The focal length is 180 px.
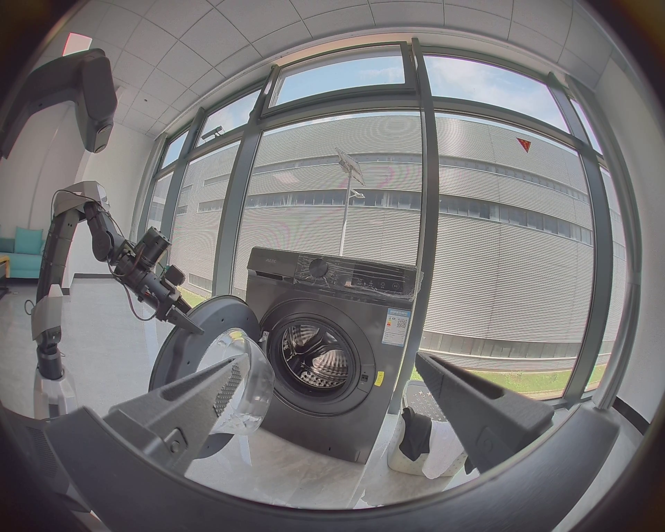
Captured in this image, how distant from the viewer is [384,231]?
42.99 inches

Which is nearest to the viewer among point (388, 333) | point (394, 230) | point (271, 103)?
point (388, 333)

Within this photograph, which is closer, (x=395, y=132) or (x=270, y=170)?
(x=395, y=132)

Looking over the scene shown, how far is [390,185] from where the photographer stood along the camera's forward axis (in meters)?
1.090

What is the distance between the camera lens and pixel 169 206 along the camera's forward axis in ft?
6.189

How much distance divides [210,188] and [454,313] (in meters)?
2.519

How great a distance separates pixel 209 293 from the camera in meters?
1.626

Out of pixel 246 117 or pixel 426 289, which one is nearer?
pixel 426 289

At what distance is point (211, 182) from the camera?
5.639 ft

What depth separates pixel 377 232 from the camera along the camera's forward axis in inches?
43.58

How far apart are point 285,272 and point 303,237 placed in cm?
71.6

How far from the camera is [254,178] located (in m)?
1.497

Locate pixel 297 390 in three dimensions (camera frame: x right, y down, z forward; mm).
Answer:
(-133, 485, 611)

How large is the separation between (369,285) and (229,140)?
226.8cm

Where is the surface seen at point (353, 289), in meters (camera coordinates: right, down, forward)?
(0.066, 0.070, 0.539)

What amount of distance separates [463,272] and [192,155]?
10.848ft

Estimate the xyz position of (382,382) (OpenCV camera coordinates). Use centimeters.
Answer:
(16.5, 37.7, 51.0)

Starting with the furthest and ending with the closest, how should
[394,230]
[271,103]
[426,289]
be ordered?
[271,103] → [394,230] → [426,289]

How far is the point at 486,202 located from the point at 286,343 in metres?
1.331

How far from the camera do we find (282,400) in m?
0.617

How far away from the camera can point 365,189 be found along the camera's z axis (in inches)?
45.09

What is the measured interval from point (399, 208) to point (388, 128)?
663mm

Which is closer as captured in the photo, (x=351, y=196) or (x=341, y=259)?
(x=341, y=259)
